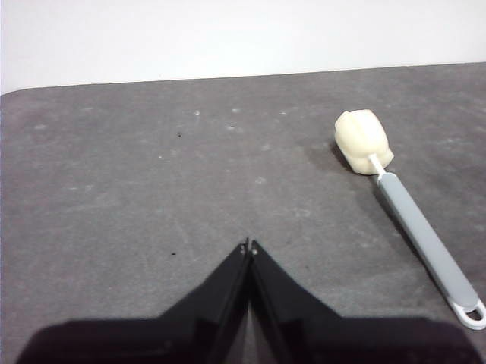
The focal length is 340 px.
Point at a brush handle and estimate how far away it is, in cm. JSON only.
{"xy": [463, 299], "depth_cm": 24.2}
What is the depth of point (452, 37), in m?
0.77
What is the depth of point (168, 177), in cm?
40.3
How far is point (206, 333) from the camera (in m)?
0.06
